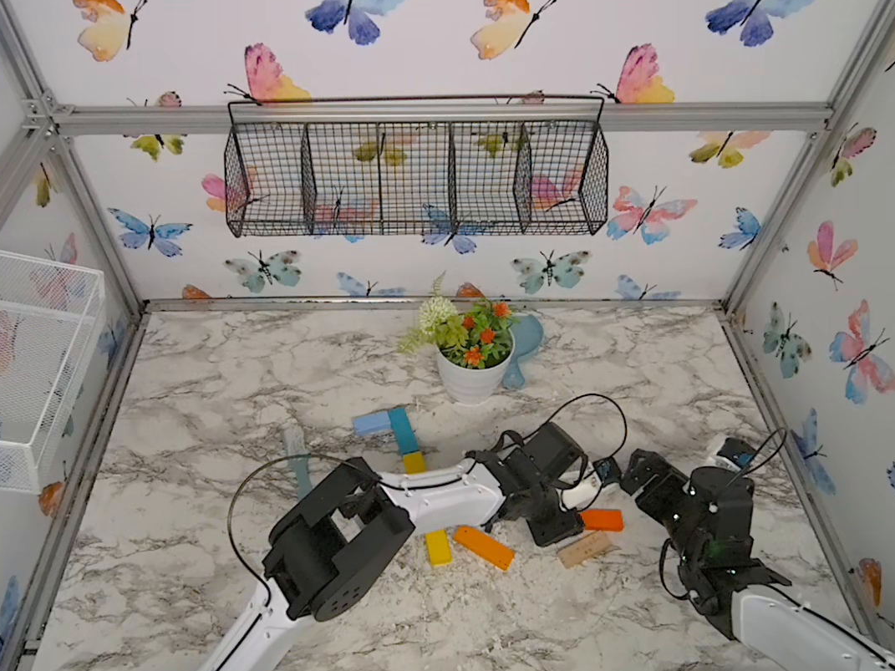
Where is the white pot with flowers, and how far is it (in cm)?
(472, 343), 98.9 cm
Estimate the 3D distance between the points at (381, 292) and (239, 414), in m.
0.388
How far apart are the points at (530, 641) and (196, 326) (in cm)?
81.1
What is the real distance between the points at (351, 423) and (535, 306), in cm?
45.6
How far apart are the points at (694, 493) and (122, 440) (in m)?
0.863
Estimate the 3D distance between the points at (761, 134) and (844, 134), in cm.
11.1
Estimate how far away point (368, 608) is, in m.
0.870
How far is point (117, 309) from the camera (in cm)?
123.1
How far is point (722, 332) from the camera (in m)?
1.201
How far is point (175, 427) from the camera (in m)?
1.065
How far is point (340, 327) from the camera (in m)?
1.206
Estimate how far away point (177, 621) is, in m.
0.859
